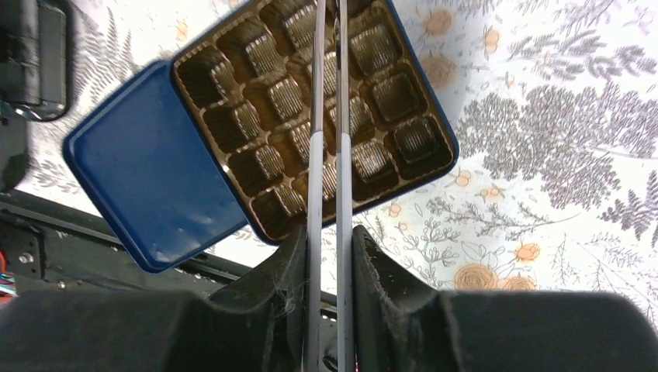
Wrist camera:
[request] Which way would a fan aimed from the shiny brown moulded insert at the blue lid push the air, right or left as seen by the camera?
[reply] Left.
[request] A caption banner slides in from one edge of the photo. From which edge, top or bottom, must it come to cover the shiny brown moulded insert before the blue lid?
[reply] Top.
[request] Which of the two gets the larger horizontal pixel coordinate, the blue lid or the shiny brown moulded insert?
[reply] The shiny brown moulded insert.
